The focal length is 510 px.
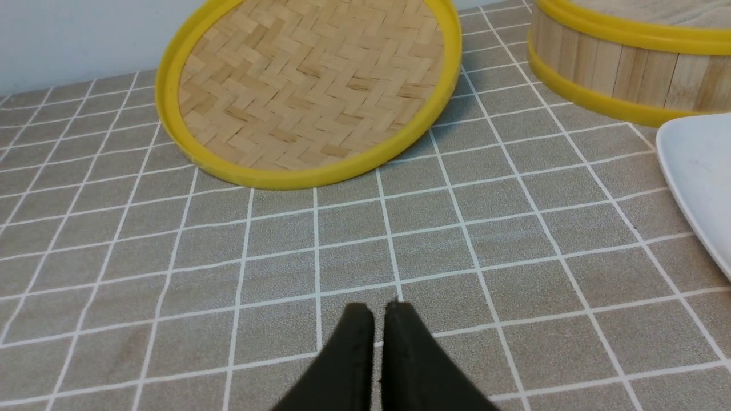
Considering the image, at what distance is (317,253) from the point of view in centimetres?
33.2

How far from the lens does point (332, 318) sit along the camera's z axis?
29.1 cm

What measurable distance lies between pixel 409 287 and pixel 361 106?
18.7 cm

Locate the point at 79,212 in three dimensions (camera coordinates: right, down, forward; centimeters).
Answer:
(-22.1, 0.0, 39.7)

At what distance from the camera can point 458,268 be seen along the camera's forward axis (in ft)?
1.006

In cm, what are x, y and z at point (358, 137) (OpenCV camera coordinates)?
(-0.8, -5.8, 40.4)

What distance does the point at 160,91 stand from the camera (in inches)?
17.73

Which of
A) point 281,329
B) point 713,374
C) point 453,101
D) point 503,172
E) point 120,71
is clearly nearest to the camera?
point 713,374

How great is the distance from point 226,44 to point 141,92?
0.118 m

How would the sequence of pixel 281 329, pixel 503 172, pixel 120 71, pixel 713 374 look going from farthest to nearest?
pixel 120 71 → pixel 503 172 → pixel 281 329 → pixel 713 374

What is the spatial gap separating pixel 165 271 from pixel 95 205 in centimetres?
11.1

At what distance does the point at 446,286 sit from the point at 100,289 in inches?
8.62

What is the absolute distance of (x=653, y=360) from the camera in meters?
0.248

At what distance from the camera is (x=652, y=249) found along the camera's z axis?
11.74 inches

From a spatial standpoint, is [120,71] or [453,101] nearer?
[453,101]

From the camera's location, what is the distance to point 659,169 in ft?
1.137

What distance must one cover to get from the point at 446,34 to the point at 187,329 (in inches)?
12.07

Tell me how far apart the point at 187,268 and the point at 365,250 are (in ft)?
0.382

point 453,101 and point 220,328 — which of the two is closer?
point 220,328

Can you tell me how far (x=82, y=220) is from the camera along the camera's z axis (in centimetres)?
38.9

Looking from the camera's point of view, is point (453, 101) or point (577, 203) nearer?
point (577, 203)

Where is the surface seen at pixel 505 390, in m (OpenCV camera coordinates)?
(0.065, 0.085, 0.247)

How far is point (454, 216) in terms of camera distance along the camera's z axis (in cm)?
34.1
